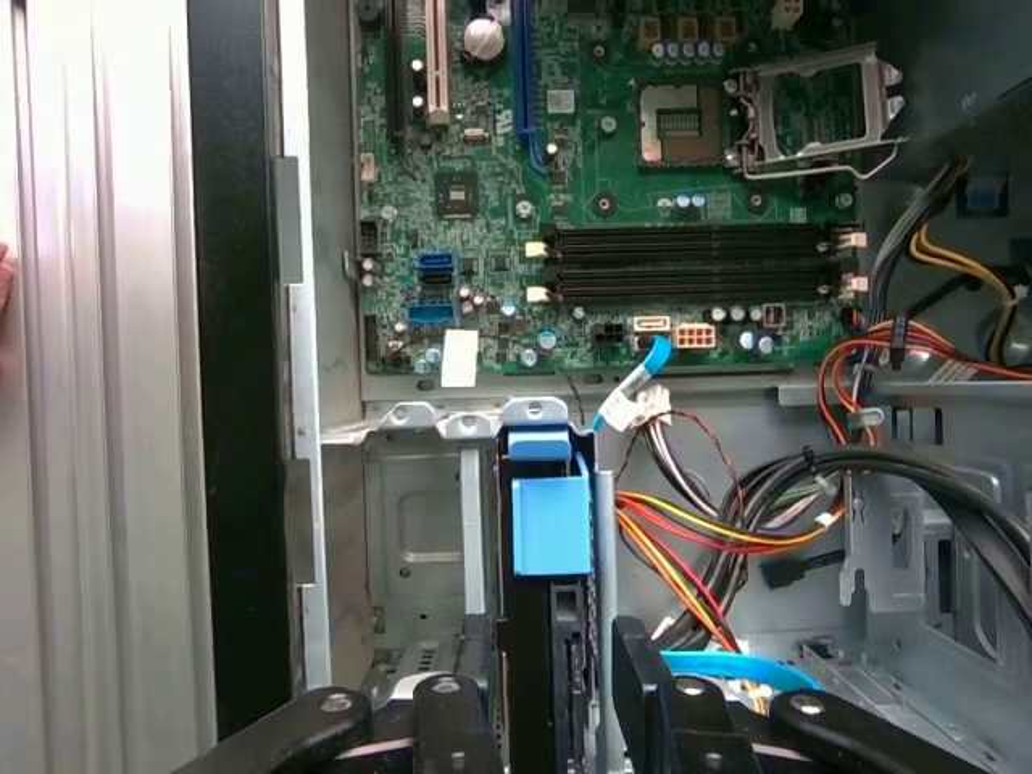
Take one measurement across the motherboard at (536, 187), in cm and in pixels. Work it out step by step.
Physical size ≈ 24.0 cm
Endpoints: (360, 187), (853, 187)
Size in pixels = 853 - 360 = 493 px
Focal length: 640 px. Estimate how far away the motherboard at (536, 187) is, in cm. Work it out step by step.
Distance = focal length · physical size / size in pixels = 640 · 24.0 / 493 = 31.2 cm
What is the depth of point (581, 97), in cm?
30.8
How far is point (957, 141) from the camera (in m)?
0.270
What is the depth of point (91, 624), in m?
0.327
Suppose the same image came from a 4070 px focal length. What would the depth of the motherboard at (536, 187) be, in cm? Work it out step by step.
Distance = focal length · physical size / size in pixels = 4070 · 24.0 / 493 = 198.1 cm
